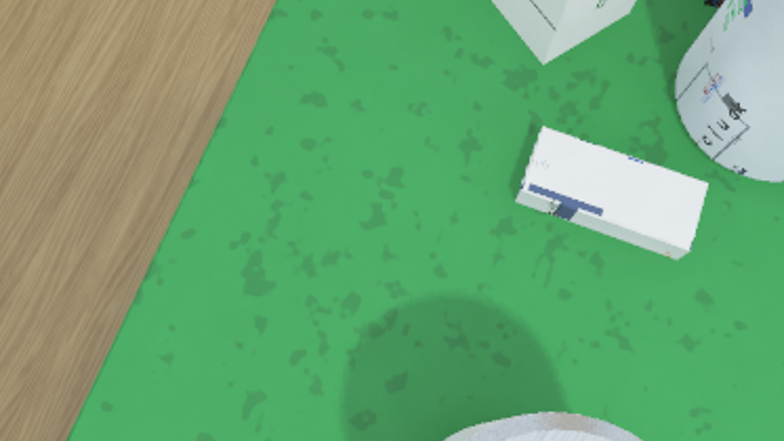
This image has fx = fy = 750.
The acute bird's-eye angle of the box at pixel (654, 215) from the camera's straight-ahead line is 67 deg.
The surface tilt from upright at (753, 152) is 0 deg.
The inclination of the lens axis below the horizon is 74 deg.
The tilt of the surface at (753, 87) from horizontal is 90 deg.
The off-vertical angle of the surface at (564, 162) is 90 deg.
